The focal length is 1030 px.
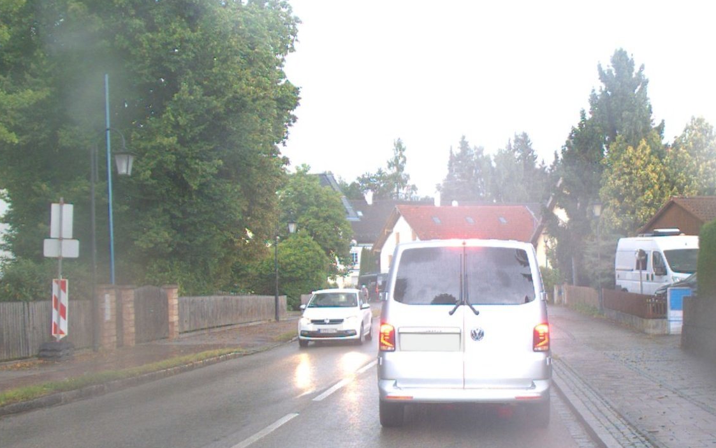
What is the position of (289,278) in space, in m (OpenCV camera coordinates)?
(-4.01, 3.06, 60.97)

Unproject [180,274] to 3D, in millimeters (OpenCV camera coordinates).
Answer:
(-5177, 1415, 30619)

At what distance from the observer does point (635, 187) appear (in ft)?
135

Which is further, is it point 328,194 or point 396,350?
point 328,194

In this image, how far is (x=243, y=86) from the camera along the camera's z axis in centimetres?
2910

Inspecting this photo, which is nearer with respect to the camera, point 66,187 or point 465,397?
point 465,397

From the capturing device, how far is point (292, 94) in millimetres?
40364

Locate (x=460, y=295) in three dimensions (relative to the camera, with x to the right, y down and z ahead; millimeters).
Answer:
(1030, 684, 10374)

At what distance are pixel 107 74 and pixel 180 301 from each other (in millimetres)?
6353

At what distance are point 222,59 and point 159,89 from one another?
1934mm

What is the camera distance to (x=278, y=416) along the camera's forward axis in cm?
1234

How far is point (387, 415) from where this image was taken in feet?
33.6

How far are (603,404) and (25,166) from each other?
70.6ft

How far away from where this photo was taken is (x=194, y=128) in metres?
29.5

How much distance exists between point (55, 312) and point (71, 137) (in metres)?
7.93

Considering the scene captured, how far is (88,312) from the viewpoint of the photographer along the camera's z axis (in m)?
22.8

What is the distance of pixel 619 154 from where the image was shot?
1677 inches

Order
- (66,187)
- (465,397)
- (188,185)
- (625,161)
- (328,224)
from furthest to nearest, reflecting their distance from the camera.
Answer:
1. (328,224)
2. (625,161)
3. (188,185)
4. (66,187)
5. (465,397)

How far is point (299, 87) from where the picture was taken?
4046 cm

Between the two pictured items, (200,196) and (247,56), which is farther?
(247,56)

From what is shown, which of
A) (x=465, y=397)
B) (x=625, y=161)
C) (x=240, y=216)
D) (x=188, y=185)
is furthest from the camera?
(x=625, y=161)

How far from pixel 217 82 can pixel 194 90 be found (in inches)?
30.8

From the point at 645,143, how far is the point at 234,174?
1773cm
